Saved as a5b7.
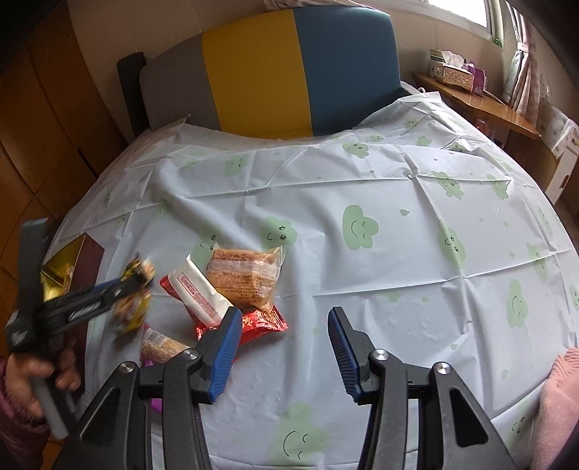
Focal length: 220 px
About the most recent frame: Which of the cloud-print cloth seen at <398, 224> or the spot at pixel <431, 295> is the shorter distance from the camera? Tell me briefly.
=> The spot at pixel <431, 295> is in front.
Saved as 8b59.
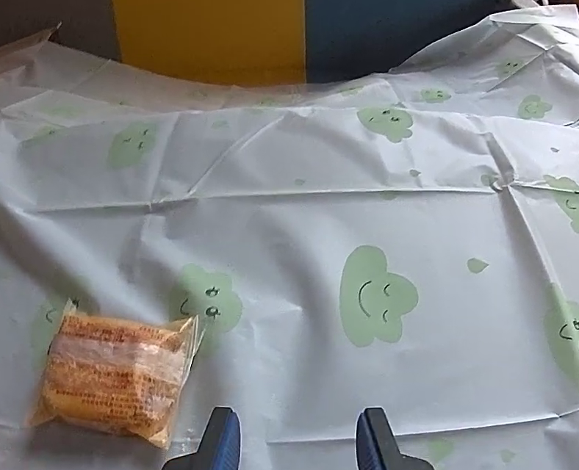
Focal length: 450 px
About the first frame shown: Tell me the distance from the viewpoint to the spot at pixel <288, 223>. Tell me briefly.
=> About 10.4 inches.
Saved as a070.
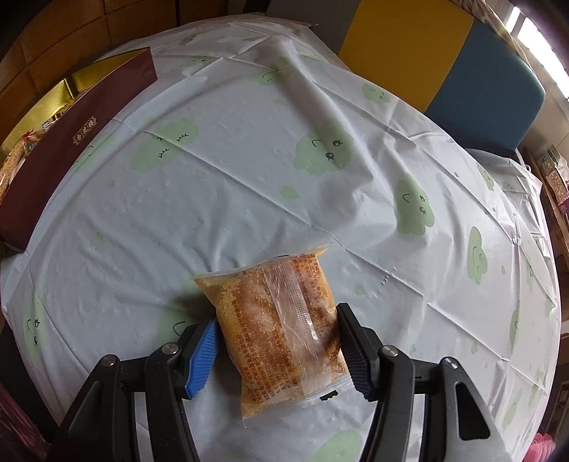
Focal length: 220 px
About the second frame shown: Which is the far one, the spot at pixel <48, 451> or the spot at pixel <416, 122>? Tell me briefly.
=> The spot at pixel <416, 122> lies farther out.
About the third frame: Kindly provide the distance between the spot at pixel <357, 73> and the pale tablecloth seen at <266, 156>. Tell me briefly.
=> 29.4 inches or so.
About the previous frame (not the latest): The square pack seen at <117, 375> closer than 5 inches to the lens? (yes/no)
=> No
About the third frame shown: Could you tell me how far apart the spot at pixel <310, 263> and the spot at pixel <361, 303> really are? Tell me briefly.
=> Estimated: 2.0 inches.
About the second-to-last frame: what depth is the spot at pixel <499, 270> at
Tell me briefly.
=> That's 9.8 inches.
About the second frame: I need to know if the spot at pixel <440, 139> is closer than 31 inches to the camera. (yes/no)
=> Yes
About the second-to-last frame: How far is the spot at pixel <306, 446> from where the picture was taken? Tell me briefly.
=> It's about 7.4 inches away.
